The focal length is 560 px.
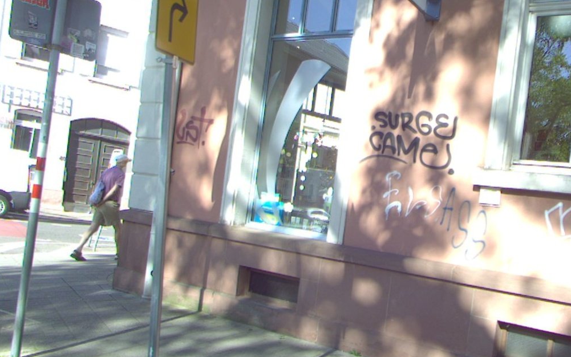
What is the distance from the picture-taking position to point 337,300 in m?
5.00

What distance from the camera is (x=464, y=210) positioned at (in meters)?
4.40

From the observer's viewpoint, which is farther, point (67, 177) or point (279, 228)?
point (67, 177)

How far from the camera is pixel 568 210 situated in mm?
3897

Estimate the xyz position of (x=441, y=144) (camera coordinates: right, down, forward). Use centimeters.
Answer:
(130, -28, 460)

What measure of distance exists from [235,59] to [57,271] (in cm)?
424

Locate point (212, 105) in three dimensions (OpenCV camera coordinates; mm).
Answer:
(-756, -742, 6322)

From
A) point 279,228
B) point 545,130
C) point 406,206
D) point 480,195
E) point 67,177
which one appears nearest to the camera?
point 480,195

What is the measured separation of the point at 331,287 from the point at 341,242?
0.41 metres

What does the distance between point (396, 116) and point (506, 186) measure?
3.91 feet

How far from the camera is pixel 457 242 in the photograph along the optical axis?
4.41 m

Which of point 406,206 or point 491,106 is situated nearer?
point 491,106

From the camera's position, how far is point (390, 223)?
4.82 m

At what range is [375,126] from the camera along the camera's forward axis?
5013 mm

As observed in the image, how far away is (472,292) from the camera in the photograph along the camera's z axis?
4.24 metres

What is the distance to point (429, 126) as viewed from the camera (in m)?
4.68

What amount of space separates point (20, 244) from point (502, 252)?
10687 mm

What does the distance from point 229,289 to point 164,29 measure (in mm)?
3557

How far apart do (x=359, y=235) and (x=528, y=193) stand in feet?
5.10

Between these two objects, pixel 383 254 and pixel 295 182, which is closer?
pixel 383 254

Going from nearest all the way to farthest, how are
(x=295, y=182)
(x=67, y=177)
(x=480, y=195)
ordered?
(x=480, y=195) → (x=295, y=182) → (x=67, y=177)

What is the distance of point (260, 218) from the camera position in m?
6.16

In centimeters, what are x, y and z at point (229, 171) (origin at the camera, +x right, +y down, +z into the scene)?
(-56, -7, 610)
